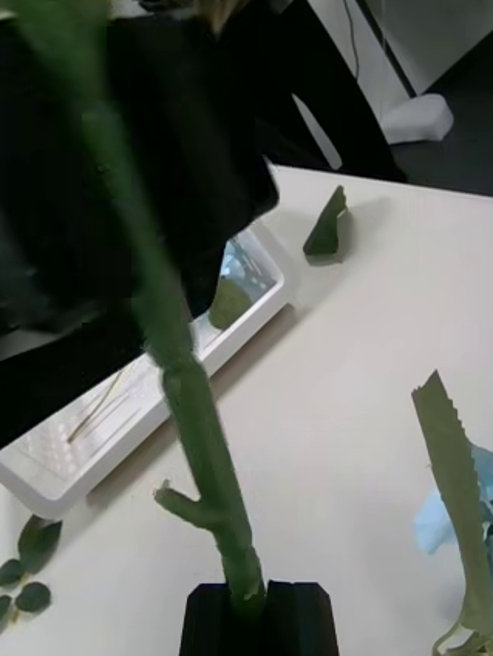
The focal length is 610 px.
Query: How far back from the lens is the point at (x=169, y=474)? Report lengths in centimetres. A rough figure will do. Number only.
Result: 59
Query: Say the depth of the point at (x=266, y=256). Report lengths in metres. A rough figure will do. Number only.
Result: 0.64
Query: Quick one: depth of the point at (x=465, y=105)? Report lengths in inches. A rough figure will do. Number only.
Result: 93
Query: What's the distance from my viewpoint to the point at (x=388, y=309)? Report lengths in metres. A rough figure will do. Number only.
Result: 0.56
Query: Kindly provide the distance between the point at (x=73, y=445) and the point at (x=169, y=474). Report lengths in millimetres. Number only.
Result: 191
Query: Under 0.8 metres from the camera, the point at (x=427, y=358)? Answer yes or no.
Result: yes
